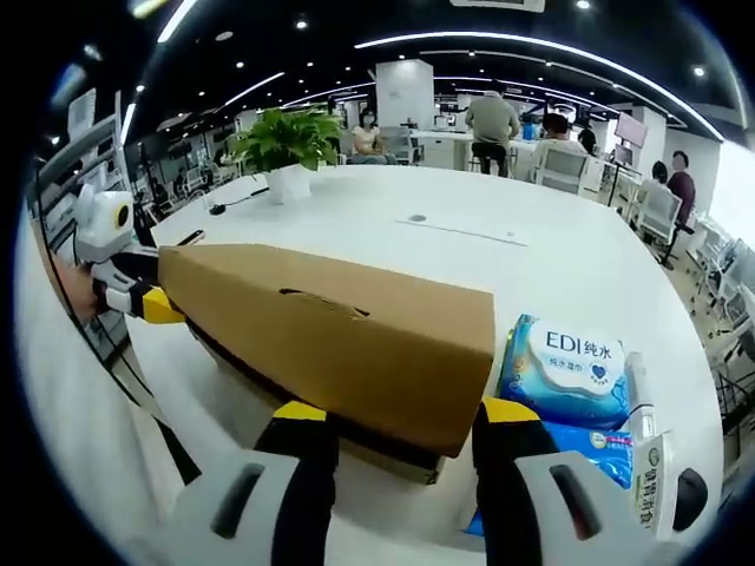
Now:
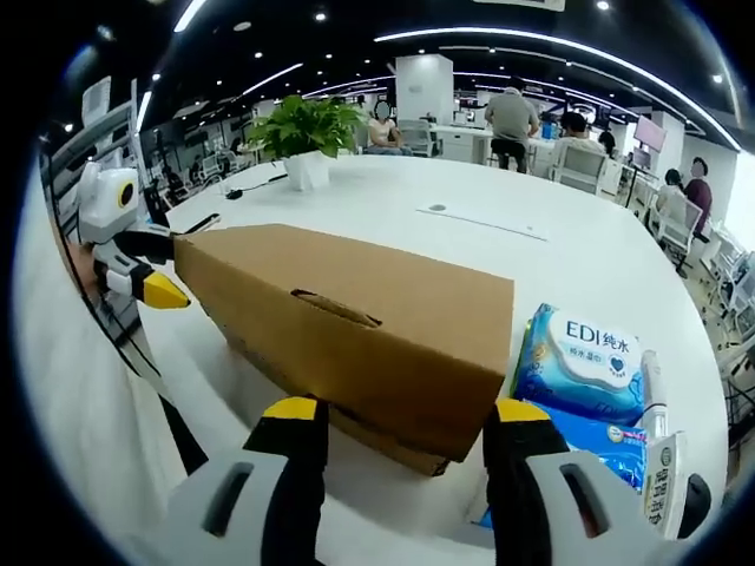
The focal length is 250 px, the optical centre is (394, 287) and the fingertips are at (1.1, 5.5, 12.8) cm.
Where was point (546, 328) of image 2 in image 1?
[526, 340]
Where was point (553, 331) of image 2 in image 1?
[533, 343]
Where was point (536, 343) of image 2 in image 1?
[516, 355]
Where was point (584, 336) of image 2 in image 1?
[564, 346]
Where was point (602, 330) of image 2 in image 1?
[583, 338]
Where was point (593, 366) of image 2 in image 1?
[574, 375]
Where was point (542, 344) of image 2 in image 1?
[522, 356]
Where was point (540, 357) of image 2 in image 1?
[521, 369]
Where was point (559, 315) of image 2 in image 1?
[539, 325]
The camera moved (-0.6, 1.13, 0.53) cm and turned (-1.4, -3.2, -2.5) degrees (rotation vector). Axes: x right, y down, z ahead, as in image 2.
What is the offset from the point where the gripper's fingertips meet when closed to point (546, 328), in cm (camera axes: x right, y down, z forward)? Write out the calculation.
Match in image 1: (526, 340)
Lens distortion: too large to triangulate
Depth ≈ 18.7 cm
Right of the camera ≈ 13.3 cm
Down from the camera ≈ 3.6 cm
Offset = (right, down, depth) - fingertips = (13.3, 3.6, 18.7) - (1.1, 5.5, 12.8) = (12.2, -1.9, 5.9) cm
Between the fingers? no
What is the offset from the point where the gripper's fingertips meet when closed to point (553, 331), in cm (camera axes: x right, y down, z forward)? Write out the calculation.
Match in image 1: (533, 343)
Lens distortion: significant, but it mostly cancels in the depth
Without the rotation = (533, 343) rotated by (1.4, 3.2, 2.5) degrees = (548, 345)
Disparity in y = 345 - 331 = 14 px
Pixels from centre = 345 - 287 = 58 px
Depth = (focal length × move down - pixels from centre × move ahead) / disparity = (250 × 1.13 - 58 × 0.53) / 14 = (282.5 - 30.74) / 14 = 251.76 / 14 = 18.0 cm
Right of the camera ≈ 13.7 cm
Down from the camera ≈ 3.8 cm
Offset = (right, down, depth) - fingertips = (13.7, 3.8, 18.0) - (1.1, 5.5, 12.8) = (12.6, -1.7, 5.2) cm
Between the fingers? no
